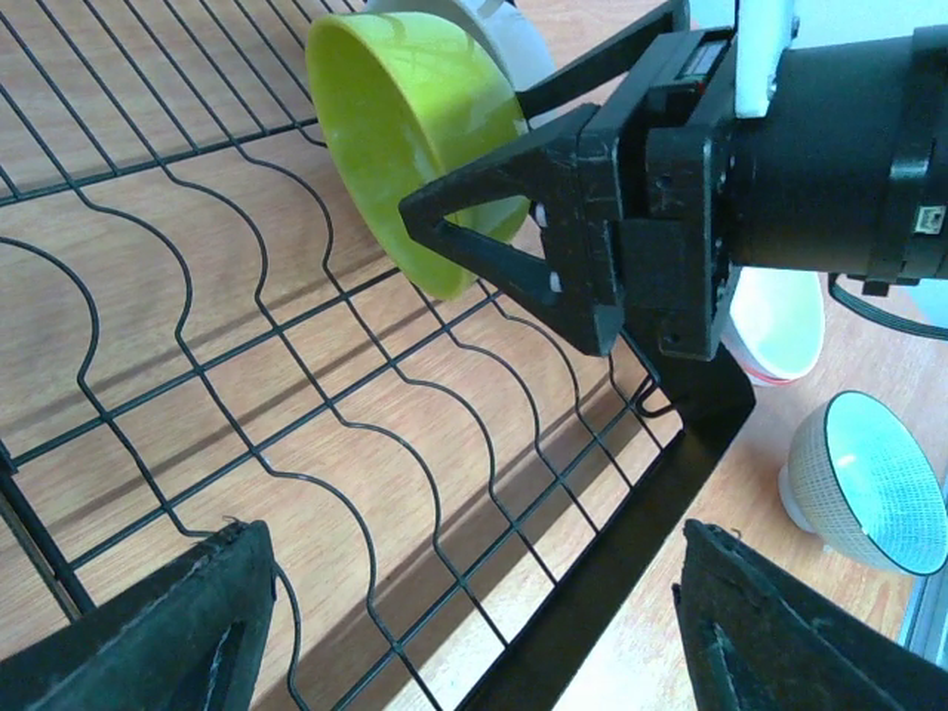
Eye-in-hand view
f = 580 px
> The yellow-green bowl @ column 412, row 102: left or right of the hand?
Left, that's it.
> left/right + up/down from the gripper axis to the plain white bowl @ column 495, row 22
In the gripper's frame, pointing the fingers straight at the plain white bowl @ column 495, row 22 calls for a shift of 0.007 m right and 0.090 m up.
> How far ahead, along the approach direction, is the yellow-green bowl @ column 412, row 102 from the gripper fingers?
Approximately 0.123 m.
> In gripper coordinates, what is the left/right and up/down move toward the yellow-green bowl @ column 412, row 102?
It's 0.020 m left and 0.063 m up in the gripper's frame.
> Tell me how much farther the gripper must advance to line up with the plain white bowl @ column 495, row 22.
0.196 m ahead.
